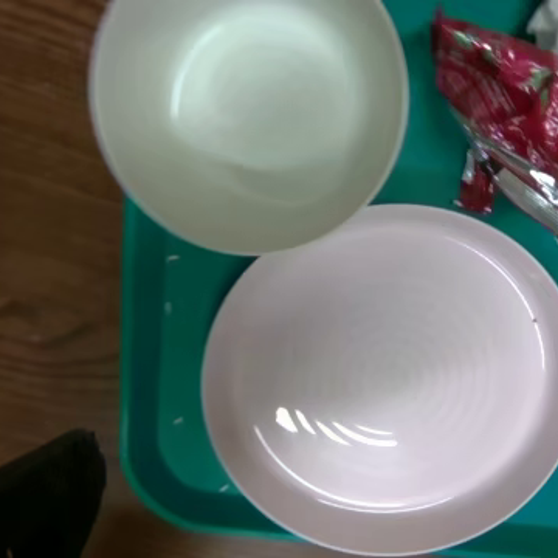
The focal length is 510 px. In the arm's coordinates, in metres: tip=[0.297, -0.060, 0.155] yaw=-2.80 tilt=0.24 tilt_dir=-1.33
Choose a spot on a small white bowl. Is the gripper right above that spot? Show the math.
Small white bowl: pixel (251, 87)
Spot straight below the gripper: (334, 280)
Offset right in the image ≈ -0.038 m
Offset up in the image ≈ 0.090 m
Image right, in the arm's axes = (cos(yaw), sin(yaw)) = (cos(-2.80), sin(-2.80)) = (-0.942, -0.335)
Image up, in the arm's axes = (-sin(yaw), cos(yaw)) = (0.335, -0.942)
Move = offset right × image right + offset up × image up = -0.038 × (-0.942, -0.335) + 0.090 × (0.335, -0.942) = (0.066, -0.072) m
New position = tip + move = (0.297, -0.060) + (0.066, -0.072) = (0.363, -0.132) m
Length of the move = √(0.066² + (-0.072)²) = 0.098 m
Lined up (within 0.02 m)? 0.098 ≥ 0.02, so no
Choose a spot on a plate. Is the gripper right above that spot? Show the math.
Plate: pixel (392, 380)
Spot straight below the gripper: (334, 280)
Offset right in the image ≈ 0.031 m
Offset up in the image ≈ -0.054 m
Image right, in the arm's axes = (cos(yaw), sin(yaw)) = (cos(-2.80), sin(-2.80)) = (-0.942, -0.335)
Image up, in the arm's axes = (-sin(yaw), cos(yaw)) = (0.335, -0.942)
Move = offset right × image right + offset up × image up = 0.031 × (-0.942, -0.335) + (-0.054) × (0.335, -0.942) = (-0.047, 0.040) m
New position = tip + move = (0.297, -0.060) + (-0.047, 0.040) = (0.250, -0.020) m
Length of the move = √((-0.047)² + 0.040²) = 0.062 m
Lined up (within 0.02 m)? 0.062 ≥ 0.02, so no
